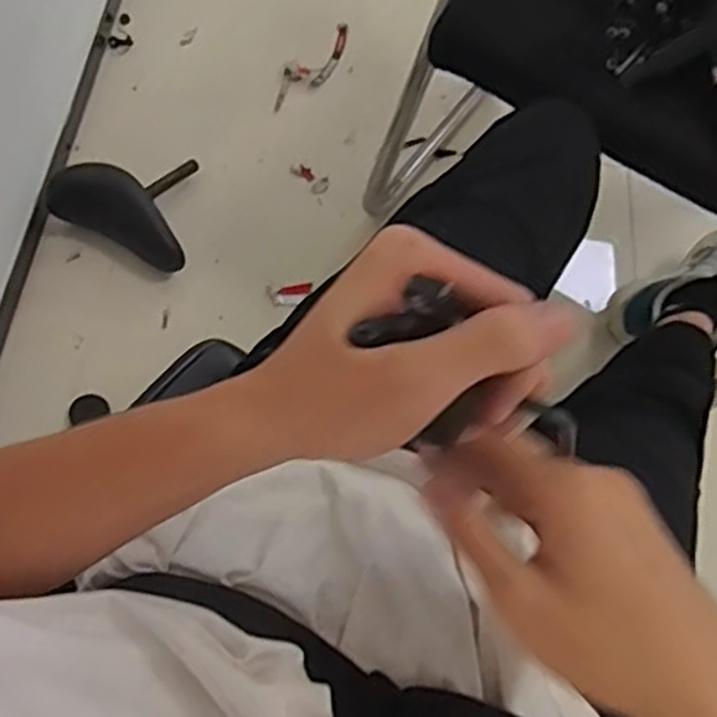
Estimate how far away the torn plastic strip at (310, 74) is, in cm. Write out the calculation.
Opposite edges: (347, 25), (274, 111)
True size ≈ 20.3 cm
Size in pixels = √((347 − 274)² + (111 − 25)²) = 113 px
Focal length ≈ 780 px
Depth = focal length × true size ÷ size in pixels = 780 × 20.3 ÷ 113 = 140.1 cm
